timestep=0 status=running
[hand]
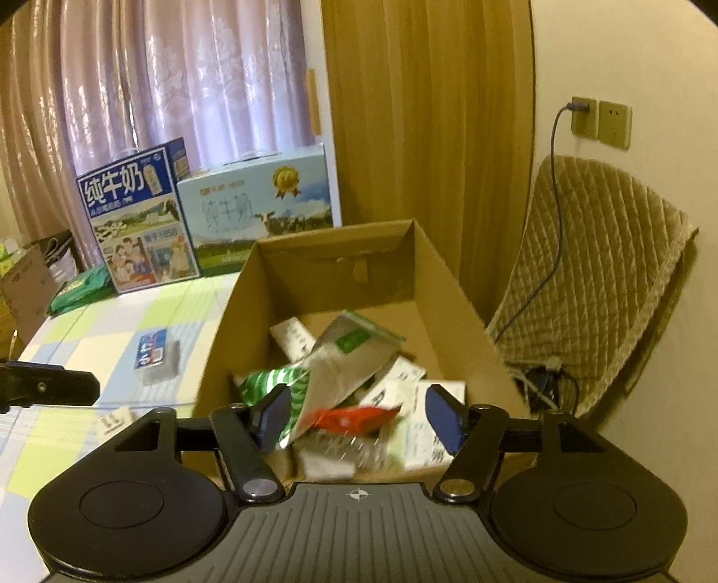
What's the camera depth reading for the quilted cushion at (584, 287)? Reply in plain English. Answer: In camera coordinates, the quilted cushion at (584, 287) has a depth of 55.3 cm.
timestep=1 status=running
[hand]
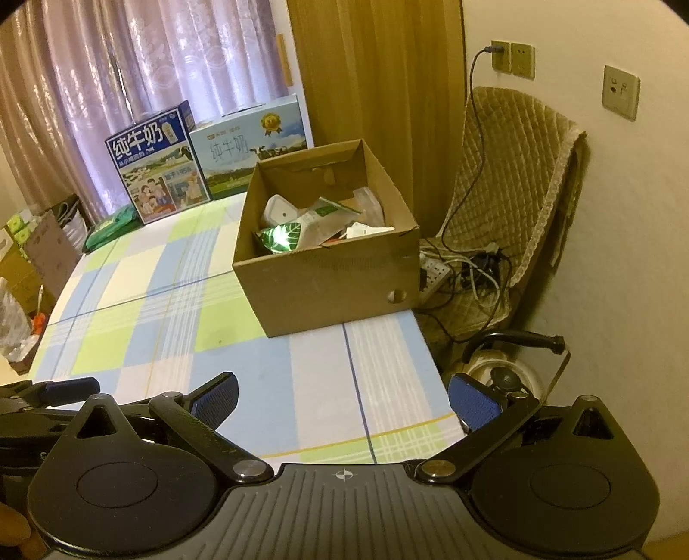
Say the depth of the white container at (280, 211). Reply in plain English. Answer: The distance from the camera to the white container at (280, 211) is 52.5 cm.
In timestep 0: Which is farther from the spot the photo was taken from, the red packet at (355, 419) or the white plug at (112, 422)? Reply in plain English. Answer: From the camera's viewpoint, the farther of the red packet at (355, 419) and the white plug at (112, 422) is the white plug.
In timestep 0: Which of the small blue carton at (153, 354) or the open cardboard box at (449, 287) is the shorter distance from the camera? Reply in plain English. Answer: Of the small blue carton at (153, 354) and the open cardboard box at (449, 287), nearest the camera position is the open cardboard box.
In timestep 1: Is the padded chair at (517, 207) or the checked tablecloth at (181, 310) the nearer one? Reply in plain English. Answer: Out of the padded chair at (517, 207) and the checked tablecloth at (181, 310), closest to the camera is the checked tablecloth.
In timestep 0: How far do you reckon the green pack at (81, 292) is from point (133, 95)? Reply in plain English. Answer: The actual distance between the green pack at (81, 292) and point (133, 95) is close to 109.6 cm.
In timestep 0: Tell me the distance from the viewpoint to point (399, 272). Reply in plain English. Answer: The distance between the lens and point (399, 272) is 46.5 cm.
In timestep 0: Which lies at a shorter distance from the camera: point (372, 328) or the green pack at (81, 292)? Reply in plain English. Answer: When point (372, 328) and the green pack at (81, 292) are compared by distance to the camera, the closer is point (372, 328).
